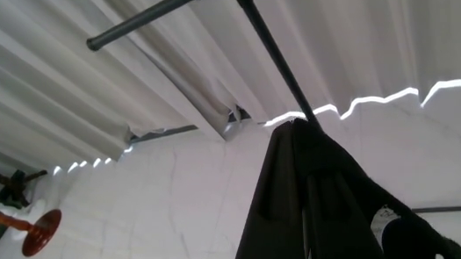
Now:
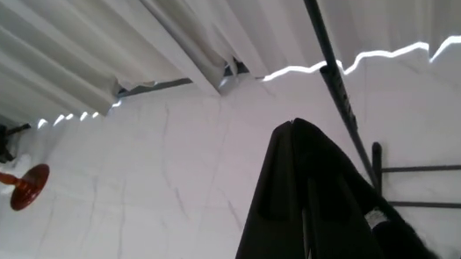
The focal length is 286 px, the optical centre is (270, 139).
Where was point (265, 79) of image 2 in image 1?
[267, 124]
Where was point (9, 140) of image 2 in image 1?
[26, 186]
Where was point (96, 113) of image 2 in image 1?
[108, 159]
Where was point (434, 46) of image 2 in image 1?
[423, 92]
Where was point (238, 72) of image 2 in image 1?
[241, 118]
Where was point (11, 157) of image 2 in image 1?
[27, 203]
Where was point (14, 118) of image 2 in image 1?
[32, 165]
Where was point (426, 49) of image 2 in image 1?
[416, 94]
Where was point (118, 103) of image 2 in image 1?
[130, 148]
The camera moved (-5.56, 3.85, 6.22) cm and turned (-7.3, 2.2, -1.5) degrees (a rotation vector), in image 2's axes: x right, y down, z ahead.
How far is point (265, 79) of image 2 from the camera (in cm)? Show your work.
Same point in image 1: (267, 124)
Lens distortion: small
Without the rotation = (267, 124) rotated by (7.3, -2.2, 1.5) degrees = (257, 87)
Disparity in x = 257 − 265 = -8 px, too small to triangulate
Depth ≈ 173.1 cm
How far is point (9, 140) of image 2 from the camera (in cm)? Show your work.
Same point in image 1: (26, 186)
Lens distortion: too large to triangulate
Depth ≈ 276.9 cm
